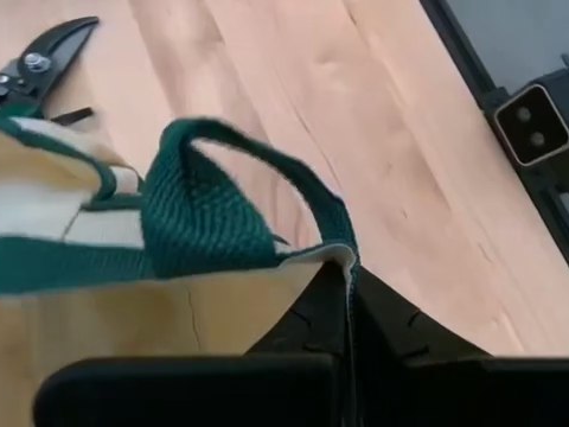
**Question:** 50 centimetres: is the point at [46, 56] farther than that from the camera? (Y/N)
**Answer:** N

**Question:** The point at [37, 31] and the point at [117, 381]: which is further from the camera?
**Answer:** point at [37, 31]

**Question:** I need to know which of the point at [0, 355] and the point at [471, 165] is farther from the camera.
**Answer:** point at [471, 165]

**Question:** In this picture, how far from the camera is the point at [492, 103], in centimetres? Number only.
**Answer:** 26.1

